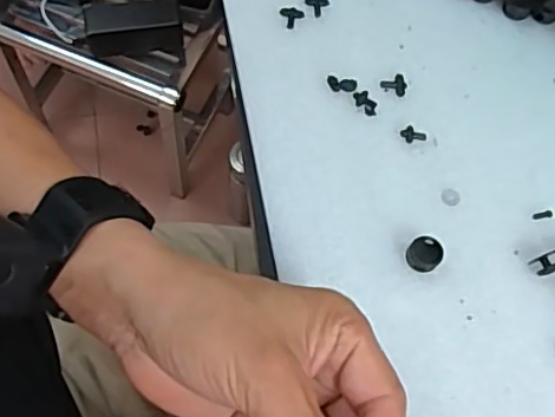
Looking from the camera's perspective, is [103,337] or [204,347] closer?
[204,347]

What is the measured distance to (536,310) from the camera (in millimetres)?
344

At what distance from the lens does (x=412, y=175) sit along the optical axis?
370mm

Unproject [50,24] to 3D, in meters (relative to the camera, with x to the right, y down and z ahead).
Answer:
(-0.333, -0.269, 0.949)

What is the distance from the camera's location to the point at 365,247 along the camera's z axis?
1.150 feet

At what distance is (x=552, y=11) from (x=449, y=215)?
0.482ft

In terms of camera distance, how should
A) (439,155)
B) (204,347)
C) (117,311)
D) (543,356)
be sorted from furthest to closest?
(439,155), (543,356), (117,311), (204,347)

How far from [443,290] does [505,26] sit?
18.1 centimetres

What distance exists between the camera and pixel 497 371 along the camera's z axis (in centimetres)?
32.9

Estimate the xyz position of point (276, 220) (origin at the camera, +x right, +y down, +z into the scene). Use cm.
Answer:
(-0.1, 0.6, 35.5)

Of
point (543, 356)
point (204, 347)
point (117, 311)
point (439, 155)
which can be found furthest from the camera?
point (439, 155)

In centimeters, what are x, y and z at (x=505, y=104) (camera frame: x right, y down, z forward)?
(13.2, -6.0, 39.5)

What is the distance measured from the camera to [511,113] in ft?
1.290

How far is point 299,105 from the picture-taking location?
0.384m

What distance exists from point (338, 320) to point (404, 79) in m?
0.178

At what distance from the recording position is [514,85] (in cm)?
40.1

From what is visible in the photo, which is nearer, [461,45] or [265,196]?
[265,196]

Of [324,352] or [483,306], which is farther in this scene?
[483,306]

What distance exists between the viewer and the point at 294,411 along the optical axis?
0.244 meters

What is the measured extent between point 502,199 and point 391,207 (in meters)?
0.062

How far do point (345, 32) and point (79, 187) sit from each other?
0.640ft

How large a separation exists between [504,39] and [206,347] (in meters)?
0.282

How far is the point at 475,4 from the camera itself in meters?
0.424
